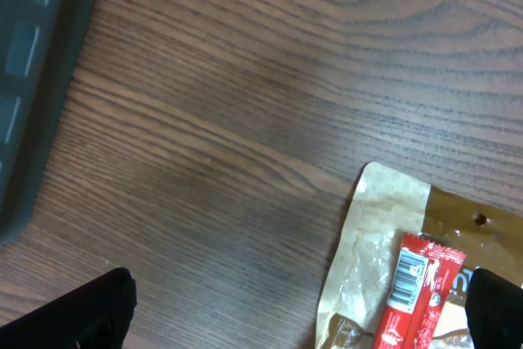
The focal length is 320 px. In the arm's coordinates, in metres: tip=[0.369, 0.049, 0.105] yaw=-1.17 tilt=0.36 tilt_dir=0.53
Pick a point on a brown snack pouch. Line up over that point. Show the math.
Brown snack pouch: at (399, 206)
Where the gripper would land: (303, 211)
Offset right in the image ≈ 0.059 m
Offset up in the image ≈ 0.006 m
Image right, in the arm's axes = (cos(yaw), sin(yaw)) = (cos(-1.17), sin(-1.17)) = (0.390, -0.921)
Image up, in the arm's axes = (-sin(yaw), cos(yaw)) = (0.921, 0.390)
Move = offset right · image right + offset up · image up = 0.059 · (0.390, -0.921) + 0.006 · (0.921, 0.390) = (0.029, -0.052) m
New position = tip + move = (0.369, 0.049) + (0.029, -0.052) = (0.398, -0.003) m
Distance to move = √(0.029² + (-0.052)²) = 0.060 m
Lined up to begin with (within 0.02 m)? 0.060 ≥ 0.02, so no
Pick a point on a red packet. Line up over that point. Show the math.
Red packet: at (429, 262)
Where the gripper would land: (303, 211)
Offset right in the image ≈ 0.071 m
Offset up in the image ≈ -0.020 m
Image right, in the arm's axes = (cos(yaw), sin(yaw)) = (cos(-1.17), sin(-1.17)) = (0.390, -0.921)
Image up, in the arm's axes = (-sin(yaw), cos(yaw)) = (0.921, 0.390)
Move = offset right · image right + offset up · image up = 0.071 · (0.390, -0.921) + (-0.020) · (0.921, 0.390) = (0.009, -0.073) m
New position = tip + move = (0.369, 0.049) + (0.009, -0.073) = (0.378, -0.024) m
Distance to move = √(0.009² + (-0.073)²) = 0.074 m
Lined up to begin with (within 0.02 m)? 0.074 ≥ 0.02, so no
